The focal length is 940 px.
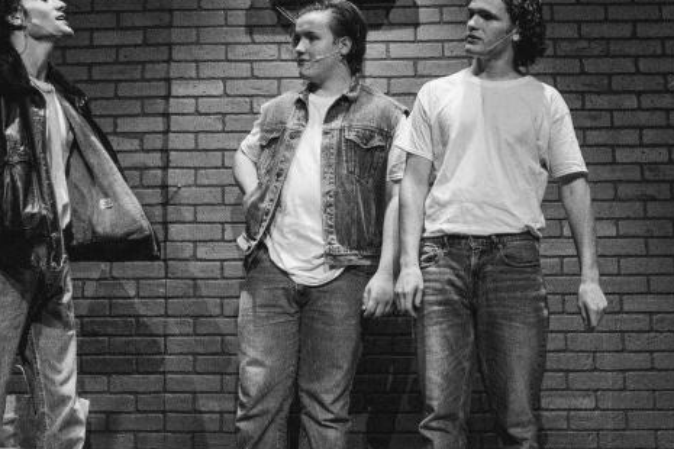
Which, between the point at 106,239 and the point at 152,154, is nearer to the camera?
the point at 106,239

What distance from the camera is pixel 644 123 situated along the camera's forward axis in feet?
14.5

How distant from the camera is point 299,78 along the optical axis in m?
4.45

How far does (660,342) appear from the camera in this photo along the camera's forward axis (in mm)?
4291

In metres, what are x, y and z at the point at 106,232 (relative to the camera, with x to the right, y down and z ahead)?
(-0.82, 0.03, 3.34)

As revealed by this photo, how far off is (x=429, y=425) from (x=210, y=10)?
7.87 feet

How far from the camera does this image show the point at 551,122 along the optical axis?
3.30 m

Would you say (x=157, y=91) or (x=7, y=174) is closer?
(x=7, y=174)

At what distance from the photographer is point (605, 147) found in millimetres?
4407

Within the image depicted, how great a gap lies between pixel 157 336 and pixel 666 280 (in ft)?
7.69

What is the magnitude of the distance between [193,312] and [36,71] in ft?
4.82

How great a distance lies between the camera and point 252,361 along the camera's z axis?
370cm

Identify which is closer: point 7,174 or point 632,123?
point 7,174

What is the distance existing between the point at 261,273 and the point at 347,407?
0.62m

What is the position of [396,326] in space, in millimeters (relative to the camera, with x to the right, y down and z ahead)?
(269, 462, 4281)

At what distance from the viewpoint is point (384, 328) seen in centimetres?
428

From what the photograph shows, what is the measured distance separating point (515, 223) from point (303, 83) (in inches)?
62.4

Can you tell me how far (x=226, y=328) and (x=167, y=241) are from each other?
491 mm

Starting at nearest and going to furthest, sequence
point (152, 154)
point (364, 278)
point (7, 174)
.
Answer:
point (7, 174) → point (364, 278) → point (152, 154)

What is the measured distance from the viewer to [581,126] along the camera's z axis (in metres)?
4.42

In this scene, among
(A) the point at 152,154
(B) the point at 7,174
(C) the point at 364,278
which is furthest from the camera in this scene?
(A) the point at 152,154

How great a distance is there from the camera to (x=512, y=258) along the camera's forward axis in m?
3.12

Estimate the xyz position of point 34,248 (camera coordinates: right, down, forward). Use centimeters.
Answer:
(-99, 8, 304)
